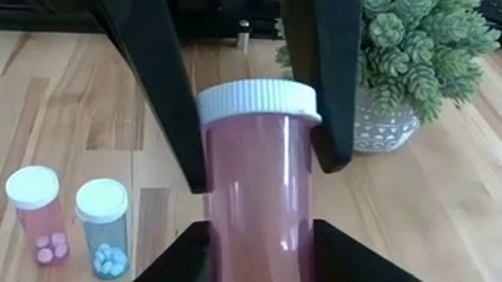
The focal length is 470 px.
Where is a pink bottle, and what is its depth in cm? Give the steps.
Pixel: (32, 186)
Edges: (19, 219), (62, 212)
Span in the image = √((62 - 19)² + (219 - 212)²) = 44 px
Actual span ≈ 2.2 cm
Depth = focal length · actual span / span in the image = 470 · 2.2 / 44 = 23.5 cm
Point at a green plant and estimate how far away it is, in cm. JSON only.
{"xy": [426, 32], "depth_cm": 30.3}
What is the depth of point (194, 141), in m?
0.106
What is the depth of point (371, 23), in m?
0.294
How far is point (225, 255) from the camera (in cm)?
9.6
